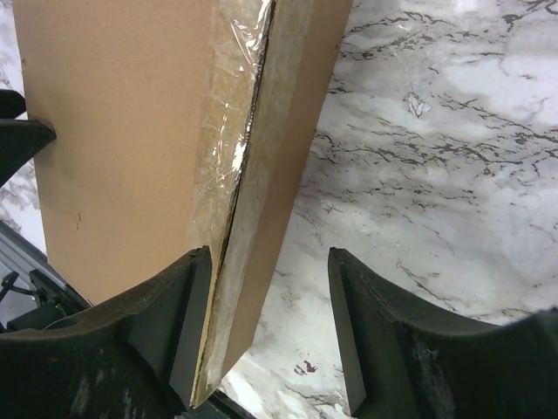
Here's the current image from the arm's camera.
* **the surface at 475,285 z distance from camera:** 16 cm.
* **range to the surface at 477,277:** 16 cm.
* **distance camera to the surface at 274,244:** 21 cm.
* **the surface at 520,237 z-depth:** 14 cm.
